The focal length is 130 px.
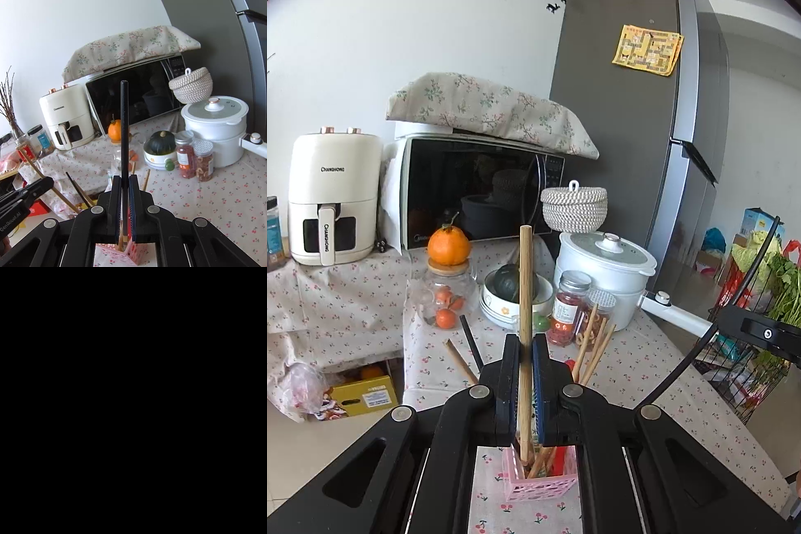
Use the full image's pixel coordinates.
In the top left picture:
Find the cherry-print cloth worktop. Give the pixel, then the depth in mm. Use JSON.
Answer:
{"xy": [227, 205], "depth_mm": 317}

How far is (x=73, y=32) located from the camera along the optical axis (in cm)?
72.1

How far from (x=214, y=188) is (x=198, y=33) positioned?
738 mm

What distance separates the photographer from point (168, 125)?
75.0cm

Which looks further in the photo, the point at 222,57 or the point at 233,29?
the point at 222,57

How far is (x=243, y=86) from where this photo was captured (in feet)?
1.691

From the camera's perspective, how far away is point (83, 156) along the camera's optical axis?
0.710 m

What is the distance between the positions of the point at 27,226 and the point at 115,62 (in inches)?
45.79

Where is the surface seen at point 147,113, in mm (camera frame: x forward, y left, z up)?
(683, -62, 89)

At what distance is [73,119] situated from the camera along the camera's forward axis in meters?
0.663

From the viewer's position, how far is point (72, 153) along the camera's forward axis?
697mm

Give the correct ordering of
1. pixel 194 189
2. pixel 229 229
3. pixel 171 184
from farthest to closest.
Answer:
1. pixel 171 184
2. pixel 194 189
3. pixel 229 229

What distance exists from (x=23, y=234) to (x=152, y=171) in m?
0.988

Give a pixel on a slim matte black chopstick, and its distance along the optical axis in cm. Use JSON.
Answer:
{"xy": [125, 131], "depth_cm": 11.2}

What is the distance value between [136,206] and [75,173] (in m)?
0.717

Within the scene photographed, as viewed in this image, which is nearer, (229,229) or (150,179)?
(229,229)

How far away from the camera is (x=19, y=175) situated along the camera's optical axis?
78.8 cm

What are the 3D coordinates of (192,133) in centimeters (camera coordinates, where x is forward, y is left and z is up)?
(41.9, -17.1, 0.0)

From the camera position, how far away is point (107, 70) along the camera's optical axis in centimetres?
56.5
